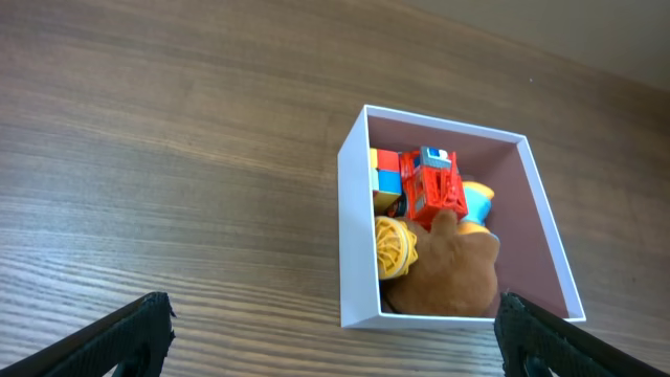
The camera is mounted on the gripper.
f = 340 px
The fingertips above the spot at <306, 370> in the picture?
Yes.
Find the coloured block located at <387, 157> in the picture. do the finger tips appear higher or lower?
The finger tips are lower in the picture.
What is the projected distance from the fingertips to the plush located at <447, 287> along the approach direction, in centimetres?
It's 14.0 centimetres.
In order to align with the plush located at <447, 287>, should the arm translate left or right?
Hmm, right.
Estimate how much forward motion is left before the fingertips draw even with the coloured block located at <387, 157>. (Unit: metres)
Close to 0.260 metres.
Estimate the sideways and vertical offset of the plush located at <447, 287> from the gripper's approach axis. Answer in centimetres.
To center the plush located at <447, 287> on the tool axis, the gripper moves 9.0 centimetres to the right and 11.8 centimetres down.
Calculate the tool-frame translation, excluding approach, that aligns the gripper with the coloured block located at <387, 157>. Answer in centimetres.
The gripper should go 5.4 centimetres to the right and 5.3 centimetres down.
